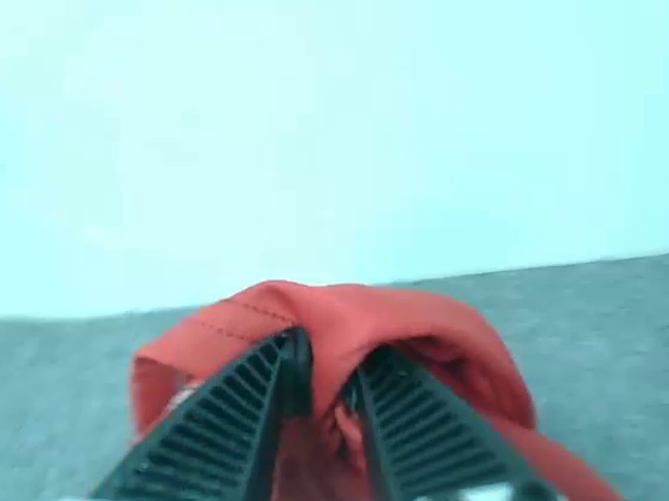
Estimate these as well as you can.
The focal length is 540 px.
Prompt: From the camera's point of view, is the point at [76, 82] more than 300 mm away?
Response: Yes.

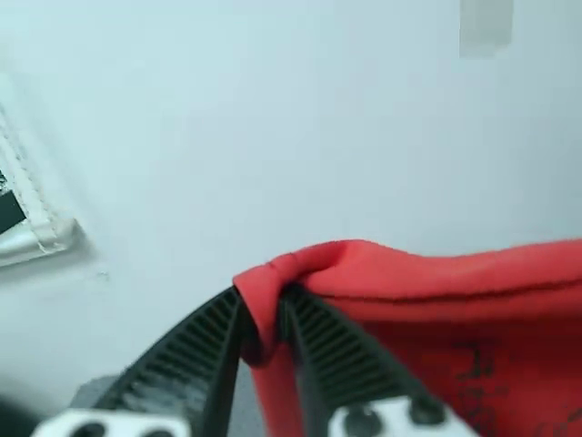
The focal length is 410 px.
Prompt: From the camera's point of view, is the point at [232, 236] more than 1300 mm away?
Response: No.

